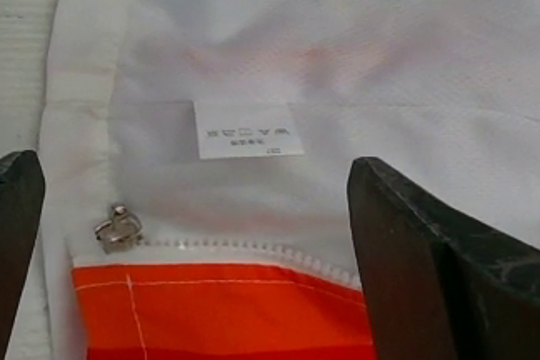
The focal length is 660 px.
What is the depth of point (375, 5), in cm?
22.8
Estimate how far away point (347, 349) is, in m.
0.234
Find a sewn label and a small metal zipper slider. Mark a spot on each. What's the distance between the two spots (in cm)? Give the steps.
Sewn label: pixel (247, 130), depth: about 23.6 cm
Small metal zipper slider: pixel (119, 227), depth: about 21.9 cm
Gap in the image plane: about 5.4 cm
Depth gap = 23.6 - 21.9 = 1.7 cm
Straight-line distance = sqrt(gap in the image plane^2 + depth gap^2) = sqrt(5.4^2 + 1.7^2) = 5.7 cm
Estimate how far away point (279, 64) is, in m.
0.239
